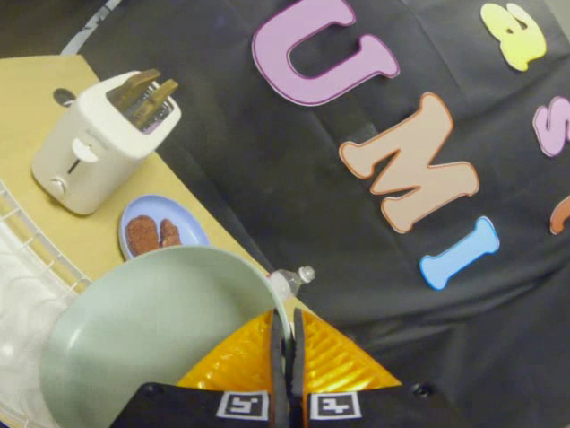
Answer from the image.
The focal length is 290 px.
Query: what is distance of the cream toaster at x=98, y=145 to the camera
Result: about 0.279 m
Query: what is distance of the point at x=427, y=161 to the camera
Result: about 0.663 m
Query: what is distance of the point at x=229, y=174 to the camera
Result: about 0.717 m
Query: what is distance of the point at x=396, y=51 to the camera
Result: about 0.557 m
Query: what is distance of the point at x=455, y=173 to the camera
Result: about 0.674 m
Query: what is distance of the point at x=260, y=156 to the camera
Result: about 0.691 m
